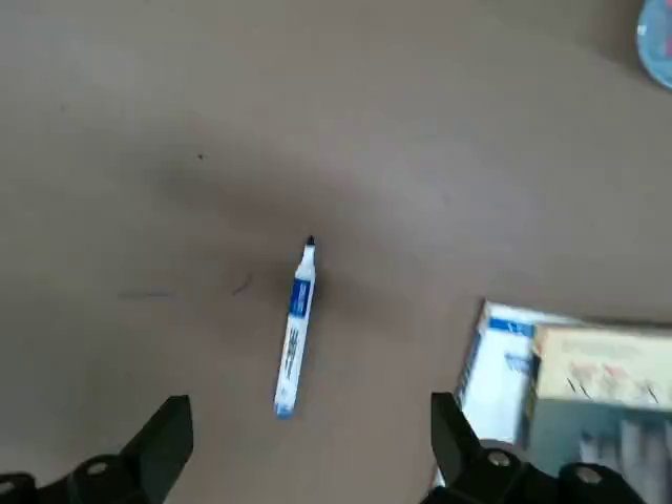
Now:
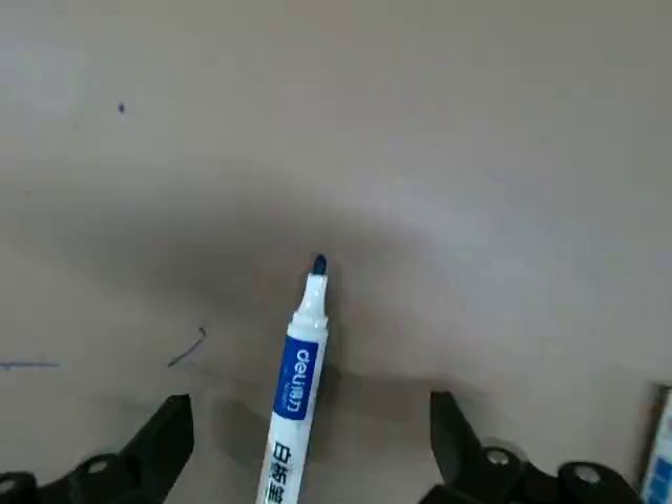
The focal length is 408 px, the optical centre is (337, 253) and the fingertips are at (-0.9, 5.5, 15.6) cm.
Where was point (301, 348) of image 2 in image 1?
[302, 283]
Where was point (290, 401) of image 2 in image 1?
[297, 309]
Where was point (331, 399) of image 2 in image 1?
[321, 297]
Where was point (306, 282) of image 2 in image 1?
[304, 249]
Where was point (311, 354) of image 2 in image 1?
[307, 286]
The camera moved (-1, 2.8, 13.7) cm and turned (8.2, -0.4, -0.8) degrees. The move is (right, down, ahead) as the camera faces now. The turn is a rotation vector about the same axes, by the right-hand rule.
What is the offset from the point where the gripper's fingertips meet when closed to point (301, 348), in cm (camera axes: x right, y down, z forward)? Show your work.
Match in image 1: (302, 283)
Lens distortion: small
Without the rotation = (302, 283) rotated by (-8.2, 0.4, 0.8) degrees = (303, 342)
Parallax in y = 342 - 348 = -6 px, too small to triangulate
Depth ≈ 14.2 cm
Right of the camera = (x - centre x) · depth / focal length = (301 - 337) · 14.2 / 408 = -1.3 cm
Down from the camera = (y - centre y) · depth / focal length = (348 - 253) · 14.2 / 408 = 3.3 cm
Offset = (right, down, depth) - fingertips = (-1.3, 3.3, 14.2) - (-0.9, 5.5, 15.6) = (-0.4, -2.2, -1.4) cm
Would the fingertips close on that exact spot? no
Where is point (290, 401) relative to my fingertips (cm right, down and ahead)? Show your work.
Match in image 1: (297, 309)
Lens distortion: small
Without the rotation = (297, 309) rotated by (-8.2, 0.4, 0.8) degrees = (297, 369)
Parallax in y = 369 - 401 = -32 px
Pixels from centre = 369 - 253 = 116 px
Depth = (focal length · move down - pixels from centre · move ahead) / parallax = (408 · 2.8 - 116 · 13.7) / (-32) = (1142.4 - 1589.2) / (-32) = -446.8 / (-32) = 14.0 cm
Right of the camera = (x - centre x) · depth / focal length = (290 - 337) · 14.0 / 408 = -1.6 cm
Down from the camera = (y - centre y) · depth / focal length = (401 - 253) · 14.0 / 408 = 5.1 cm
Offset = (right, down, depth) - fingertips = (-1.6, 5.1, 14.0) - (-0.9, 5.5, 15.6) = (-0.7, -0.4, -1.6) cm
Would the fingertips close on that exact spot? yes
